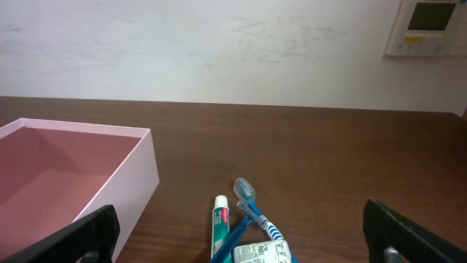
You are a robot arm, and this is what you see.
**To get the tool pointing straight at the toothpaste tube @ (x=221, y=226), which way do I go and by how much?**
1 centimetre to the left, 14 centimetres down

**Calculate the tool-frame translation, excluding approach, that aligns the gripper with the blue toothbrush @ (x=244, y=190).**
2 centimetres right, 14 centimetres down

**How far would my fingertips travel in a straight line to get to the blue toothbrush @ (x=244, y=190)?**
23 centimetres

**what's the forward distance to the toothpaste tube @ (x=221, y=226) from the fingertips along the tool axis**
13 centimetres

